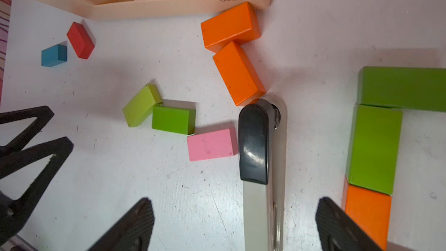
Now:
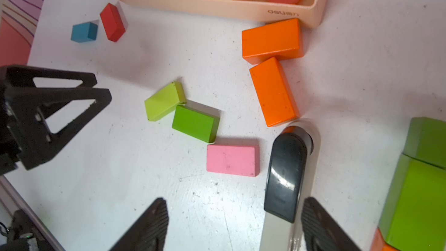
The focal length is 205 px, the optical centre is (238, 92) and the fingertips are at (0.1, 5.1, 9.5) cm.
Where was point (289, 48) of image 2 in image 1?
[244, 30]
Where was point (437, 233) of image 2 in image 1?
[388, 164]
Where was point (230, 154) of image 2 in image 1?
[209, 140]
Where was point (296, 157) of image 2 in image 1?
[258, 124]
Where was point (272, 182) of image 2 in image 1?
[243, 152]
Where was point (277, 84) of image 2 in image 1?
[239, 66]
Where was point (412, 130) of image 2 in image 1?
[359, 81]
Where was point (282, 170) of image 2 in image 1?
[248, 138]
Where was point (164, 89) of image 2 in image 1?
[139, 94]
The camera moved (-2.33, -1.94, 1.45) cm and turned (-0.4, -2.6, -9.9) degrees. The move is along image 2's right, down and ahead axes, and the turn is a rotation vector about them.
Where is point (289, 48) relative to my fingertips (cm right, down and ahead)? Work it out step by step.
Match in image 1: (244, 30)
Lens distortion: small
Corrected for the turn = (244, 30) rotated by (0.4, 2.6, 9.9) degrees = (264, 31)
Parallax in x = 264 - 289 = -25 px
Pixels from centre = 264 - 238 = 26 px
Depth = (focal length · move right - pixels from centre · move ahead) / parallax = (205 · (-2.33) - 26 · 1.45) / (-25) = (-477.65 - 37.7) / (-25) = -515.35 / (-25) = 20.6 cm
Right of the camera ≈ 5.1 cm
Down from the camera ≈ -4.1 cm
Offset = (right, down, depth) - fingertips = (5.1, -4.1, 20.6) - (0.1, 5.1, 9.5) = (5.0, -9.2, 11.1) cm
Is that point where the fingertips would close? no
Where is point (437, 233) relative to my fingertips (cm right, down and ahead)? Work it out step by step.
Match in image 1: (388, 164)
Lens distortion: small
Corrected for the turn = (388, 164) rotated by (0.4, 2.6, 9.9) degrees = (387, 191)
Parallax in x = 387 - 437 = -50 px
Pixels from centre = 387 - 238 = 149 px
Depth = (focal length · move right - pixels from centre · move ahead) / parallax = (205 · (-2.33) - 149 · 1.45) / (-50) = (-477.65 - 216.05) / (-50) = -693.7 / (-50) = 13.9 cm
Right of the camera ≈ 13.6 cm
Down from the camera ≈ 9.0 cm
Offset = (right, down, depth) - fingertips = (13.6, 9.0, 13.9) - (0.1, 5.1, 9.5) = (13.5, 3.9, 4.4) cm
Is that point where the fingertips would close? no
